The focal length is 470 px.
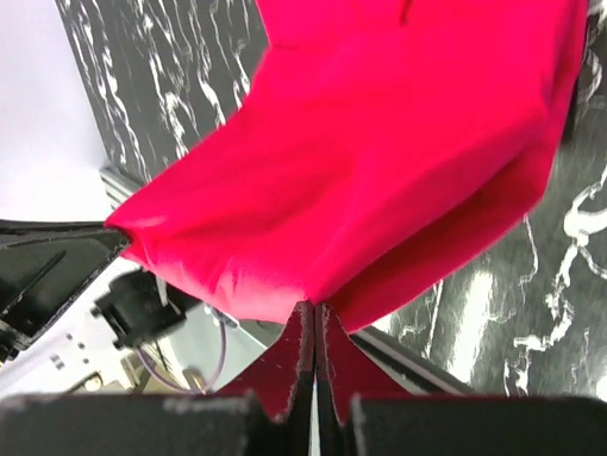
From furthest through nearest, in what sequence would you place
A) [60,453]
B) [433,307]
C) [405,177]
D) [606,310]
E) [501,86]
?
[433,307] > [606,310] > [501,86] > [405,177] > [60,453]

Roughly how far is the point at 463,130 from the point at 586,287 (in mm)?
130

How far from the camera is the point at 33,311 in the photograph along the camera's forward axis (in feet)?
0.911

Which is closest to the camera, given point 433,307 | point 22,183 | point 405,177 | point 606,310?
point 405,177

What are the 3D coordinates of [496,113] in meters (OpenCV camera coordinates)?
(0.090, -0.053, 0.216)

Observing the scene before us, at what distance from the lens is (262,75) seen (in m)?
0.343

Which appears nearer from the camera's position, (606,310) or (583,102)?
(583,102)

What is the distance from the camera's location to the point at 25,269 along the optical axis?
269mm

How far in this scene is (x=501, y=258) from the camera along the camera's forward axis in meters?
0.299

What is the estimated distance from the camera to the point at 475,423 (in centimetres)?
3.2

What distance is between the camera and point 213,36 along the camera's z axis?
0.415 metres

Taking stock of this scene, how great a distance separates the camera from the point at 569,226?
0.839 ft

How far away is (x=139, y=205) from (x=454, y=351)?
0.263 meters

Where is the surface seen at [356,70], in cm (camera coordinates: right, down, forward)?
(3.2, -9.4, 28.2)

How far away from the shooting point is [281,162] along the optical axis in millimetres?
264

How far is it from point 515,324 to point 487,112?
16.4 centimetres

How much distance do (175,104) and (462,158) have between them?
392 mm

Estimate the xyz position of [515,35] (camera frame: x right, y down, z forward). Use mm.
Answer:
(100, -91, 219)

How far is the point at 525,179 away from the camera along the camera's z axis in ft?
0.747

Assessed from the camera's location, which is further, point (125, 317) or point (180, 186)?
point (125, 317)

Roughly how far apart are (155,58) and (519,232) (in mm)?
408

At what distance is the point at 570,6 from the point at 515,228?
0.125m

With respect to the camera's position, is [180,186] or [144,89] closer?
[180,186]
